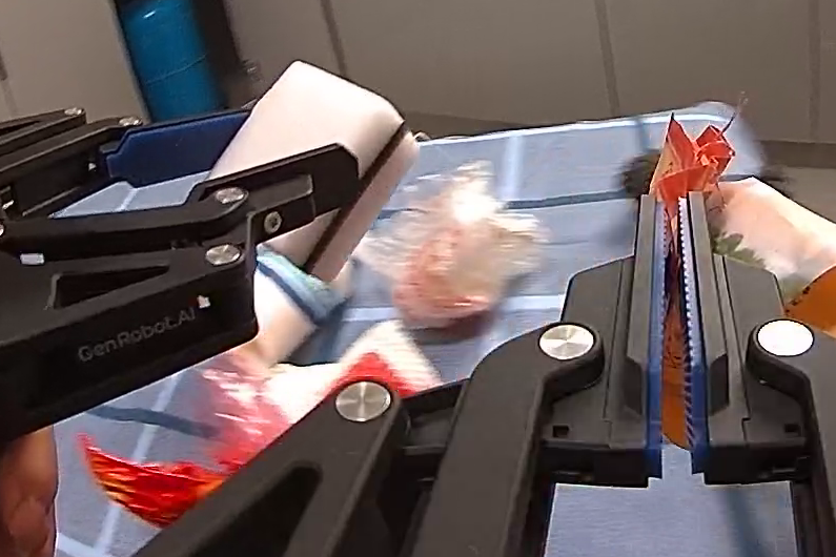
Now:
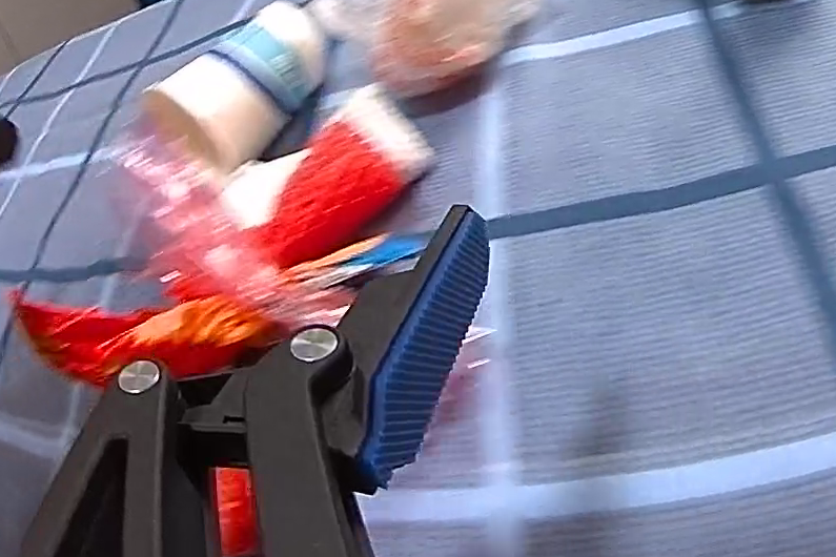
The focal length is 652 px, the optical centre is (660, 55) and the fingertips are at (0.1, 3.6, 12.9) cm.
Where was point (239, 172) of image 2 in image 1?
[278, 370]
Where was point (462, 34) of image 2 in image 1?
[471, 283]
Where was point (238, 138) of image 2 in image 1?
[277, 342]
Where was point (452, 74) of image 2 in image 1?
[461, 316]
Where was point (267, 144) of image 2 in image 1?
[297, 346]
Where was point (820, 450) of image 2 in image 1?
out of view
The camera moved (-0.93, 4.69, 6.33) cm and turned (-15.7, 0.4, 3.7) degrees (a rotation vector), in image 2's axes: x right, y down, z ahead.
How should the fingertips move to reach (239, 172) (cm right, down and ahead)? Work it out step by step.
In image 1: (278, 370)
Lens distortion: too large to triangulate
Depth by eye ≈ 23.7 cm
Right of the camera ≈ -18.3 cm
Down from the camera ≈ 5.1 cm
Offset = (right, down, depth) - fingertips = (-18.3, 5.1, 23.7) - (0.1, 3.6, 12.9) = (-18.4, 1.5, 10.8) cm
Would closing now pinch that exact spot? no
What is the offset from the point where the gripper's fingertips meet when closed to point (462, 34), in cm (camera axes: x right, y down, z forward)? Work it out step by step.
In image 1: (471, 283)
Lens distortion: too large to triangulate
Depth by eye ≈ 28.1 cm
Right of the camera ≈ -8.8 cm
Down from the camera ≈ -1.0 cm
Offset = (right, down, depth) - fingertips = (-8.8, -1.0, 28.1) - (0.1, 3.6, 12.9) = (-8.9, -4.6, 15.2) cm
Would closing now pinch that exact spot? no
